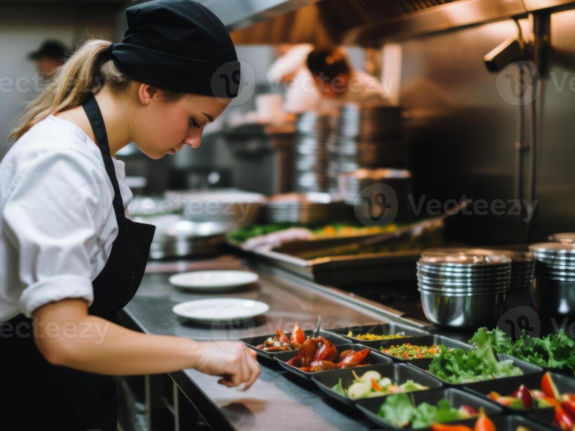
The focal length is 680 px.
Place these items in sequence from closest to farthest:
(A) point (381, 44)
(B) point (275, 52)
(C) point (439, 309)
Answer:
1. (C) point (439, 309)
2. (A) point (381, 44)
3. (B) point (275, 52)

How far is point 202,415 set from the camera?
1.46 meters

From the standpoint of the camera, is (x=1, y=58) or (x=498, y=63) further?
(x=1, y=58)

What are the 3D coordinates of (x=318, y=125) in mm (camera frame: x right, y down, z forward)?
(165, -481, 3620)

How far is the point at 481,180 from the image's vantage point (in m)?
2.89

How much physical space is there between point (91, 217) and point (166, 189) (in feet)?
15.7

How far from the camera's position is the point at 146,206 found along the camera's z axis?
4253mm

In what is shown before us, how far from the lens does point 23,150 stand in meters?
1.20

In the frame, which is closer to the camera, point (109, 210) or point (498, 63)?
point (109, 210)

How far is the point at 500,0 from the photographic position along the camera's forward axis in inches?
97.1

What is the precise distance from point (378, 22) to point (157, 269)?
146 cm

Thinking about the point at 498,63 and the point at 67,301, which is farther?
the point at 498,63

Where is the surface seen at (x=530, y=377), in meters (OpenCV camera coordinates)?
(0.49, 0.33, 1.38)

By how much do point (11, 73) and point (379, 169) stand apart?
13.8 feet

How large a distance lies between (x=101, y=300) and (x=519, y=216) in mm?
1805

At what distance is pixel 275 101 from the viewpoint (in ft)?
14.9

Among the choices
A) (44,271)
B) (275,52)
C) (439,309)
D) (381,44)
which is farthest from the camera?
(275,52)

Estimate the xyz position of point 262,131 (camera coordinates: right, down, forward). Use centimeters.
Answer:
(-18, -60, 480)

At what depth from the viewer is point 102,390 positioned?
1473mm

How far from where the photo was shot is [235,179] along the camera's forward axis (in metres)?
5.71

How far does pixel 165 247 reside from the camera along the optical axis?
3.28 meters

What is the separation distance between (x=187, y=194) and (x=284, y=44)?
1.59m

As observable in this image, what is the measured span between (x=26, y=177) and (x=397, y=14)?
193 cm
